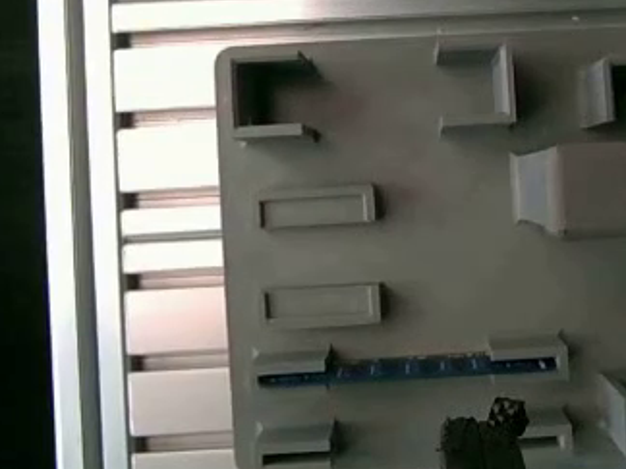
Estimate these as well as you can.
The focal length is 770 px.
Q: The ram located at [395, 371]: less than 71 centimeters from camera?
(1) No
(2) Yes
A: (2)
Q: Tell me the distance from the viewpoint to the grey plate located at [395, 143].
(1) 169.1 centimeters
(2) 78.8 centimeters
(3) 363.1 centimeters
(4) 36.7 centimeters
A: (4)
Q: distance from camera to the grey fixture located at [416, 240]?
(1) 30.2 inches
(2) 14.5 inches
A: (2)
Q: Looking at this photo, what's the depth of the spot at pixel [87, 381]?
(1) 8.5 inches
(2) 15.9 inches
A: (2)
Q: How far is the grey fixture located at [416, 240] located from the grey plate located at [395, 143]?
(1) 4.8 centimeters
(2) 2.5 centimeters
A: (1)
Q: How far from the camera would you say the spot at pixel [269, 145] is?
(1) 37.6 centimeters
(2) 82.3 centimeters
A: (1)
